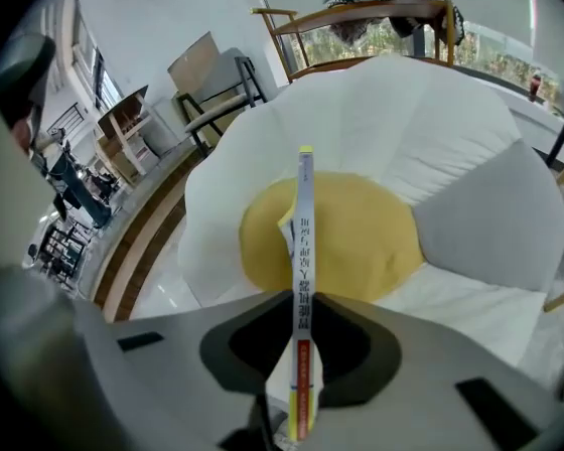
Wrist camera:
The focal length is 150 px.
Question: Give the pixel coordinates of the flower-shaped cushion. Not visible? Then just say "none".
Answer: x=429, y=122

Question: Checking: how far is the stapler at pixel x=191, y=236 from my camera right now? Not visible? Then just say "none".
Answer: none

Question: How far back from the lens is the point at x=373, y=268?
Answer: 24.4 cm

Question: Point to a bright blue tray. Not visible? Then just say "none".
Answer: none

